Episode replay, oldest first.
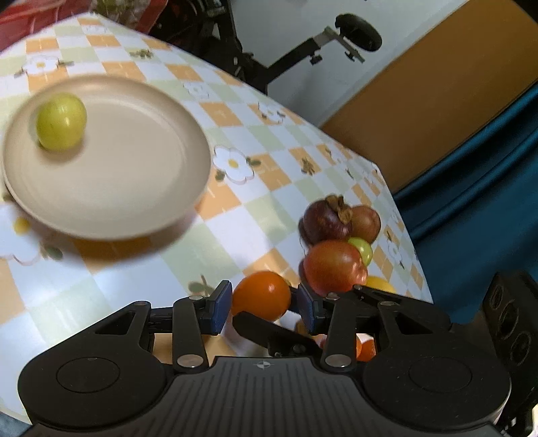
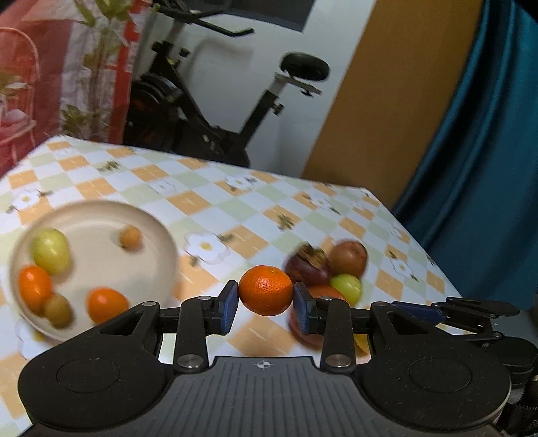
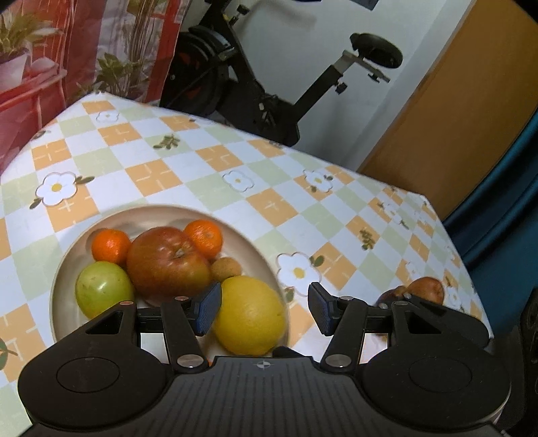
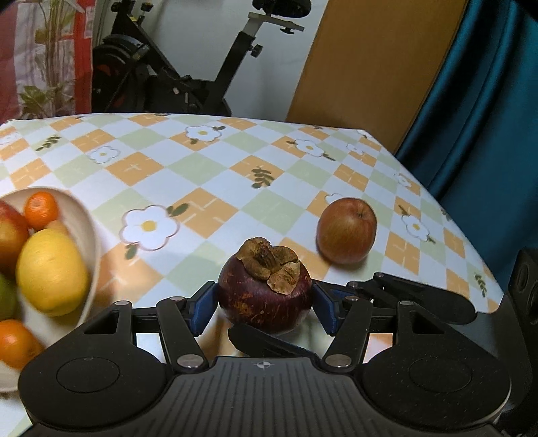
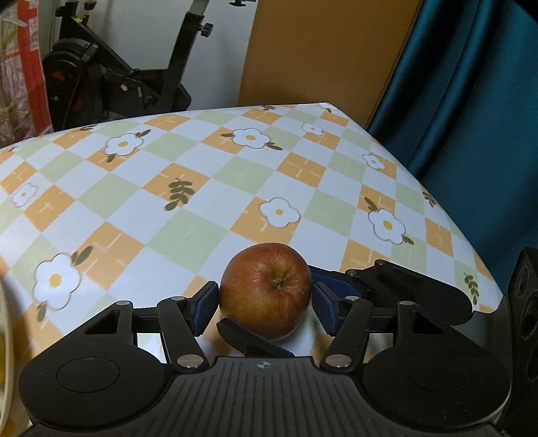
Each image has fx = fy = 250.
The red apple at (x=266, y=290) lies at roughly 13.1 centimetres from the camera.
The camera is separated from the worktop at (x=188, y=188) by 25.5 centimetres.
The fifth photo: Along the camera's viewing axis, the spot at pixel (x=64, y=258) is 17.3 centimetres out.
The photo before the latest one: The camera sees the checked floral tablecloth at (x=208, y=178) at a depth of 28.5 centimetres.
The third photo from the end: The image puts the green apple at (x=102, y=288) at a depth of 13.8 centimetres.
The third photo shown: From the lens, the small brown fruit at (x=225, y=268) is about 20.9 centimetres away.
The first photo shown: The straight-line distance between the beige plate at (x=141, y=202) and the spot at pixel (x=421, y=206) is 80.2 centimetres.
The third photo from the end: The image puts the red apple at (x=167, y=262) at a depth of 15.6 centimetres.
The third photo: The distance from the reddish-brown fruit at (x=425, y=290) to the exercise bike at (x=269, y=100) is 72.7 centimetres.
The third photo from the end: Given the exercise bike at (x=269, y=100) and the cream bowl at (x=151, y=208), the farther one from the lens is the exercise bike.
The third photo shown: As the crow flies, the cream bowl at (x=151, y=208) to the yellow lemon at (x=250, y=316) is 13.5 centimetres.
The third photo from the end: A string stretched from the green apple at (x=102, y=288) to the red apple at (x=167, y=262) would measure 5.0 centimetres.
